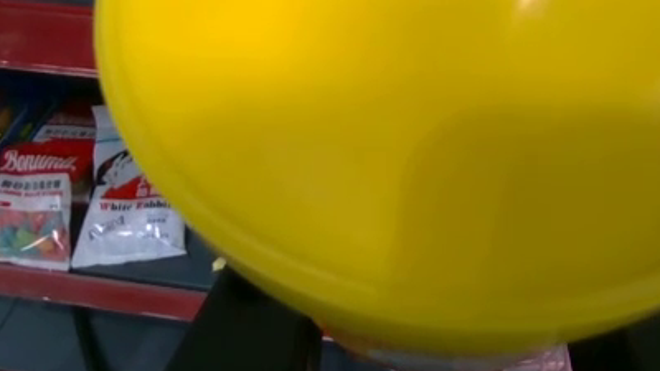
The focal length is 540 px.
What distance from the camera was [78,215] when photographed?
728 millimetres

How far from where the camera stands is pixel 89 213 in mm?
712

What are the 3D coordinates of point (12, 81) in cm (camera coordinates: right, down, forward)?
(-46.5, -15.5, 85.7)

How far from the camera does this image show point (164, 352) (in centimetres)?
106.3

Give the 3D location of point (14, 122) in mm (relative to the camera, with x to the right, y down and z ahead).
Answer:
(-436, -89, 809)

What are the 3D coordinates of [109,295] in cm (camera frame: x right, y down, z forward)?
(-26.5, 13.4, 70.7)

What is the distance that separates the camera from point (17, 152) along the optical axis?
76.5 centimetres

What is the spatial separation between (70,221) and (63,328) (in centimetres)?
47.6

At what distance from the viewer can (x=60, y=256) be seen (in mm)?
709

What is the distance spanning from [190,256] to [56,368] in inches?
21.98

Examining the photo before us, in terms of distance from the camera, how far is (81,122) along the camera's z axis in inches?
31.59

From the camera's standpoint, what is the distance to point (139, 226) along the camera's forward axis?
2.290 ft

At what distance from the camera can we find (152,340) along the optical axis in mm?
1074

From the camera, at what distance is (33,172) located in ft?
2.430
